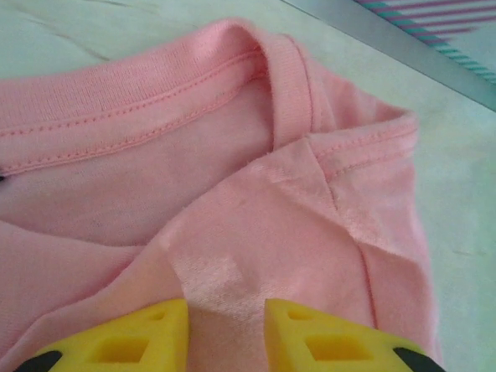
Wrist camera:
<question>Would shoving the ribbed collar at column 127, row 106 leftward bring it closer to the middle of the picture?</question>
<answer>No</answer>
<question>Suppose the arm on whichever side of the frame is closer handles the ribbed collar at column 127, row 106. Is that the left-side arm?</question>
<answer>Yes</answer>
